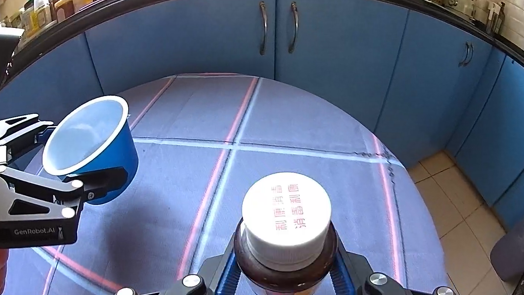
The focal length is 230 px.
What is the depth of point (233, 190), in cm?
19.8
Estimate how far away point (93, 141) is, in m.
0.162
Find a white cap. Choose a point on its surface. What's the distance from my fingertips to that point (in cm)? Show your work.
Where the fingertips would meet: at (286, 241), depth ≈ 12.9 cm
White cap: at (285, 208), depth ≈ 7.4 cm
Forward = object depth - fingertip depth = 7.4 - 12.9 = -5.5 cm
Right of the fingertips ≈ -0.1 cm
Down from the fingertips ≈ -2.7 cm
Distance = √(forward² + right² + down²) = √((-5.5)² + (-0.1)² + (-2.7)²) = 6.1 cm
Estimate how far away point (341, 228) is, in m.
0.177
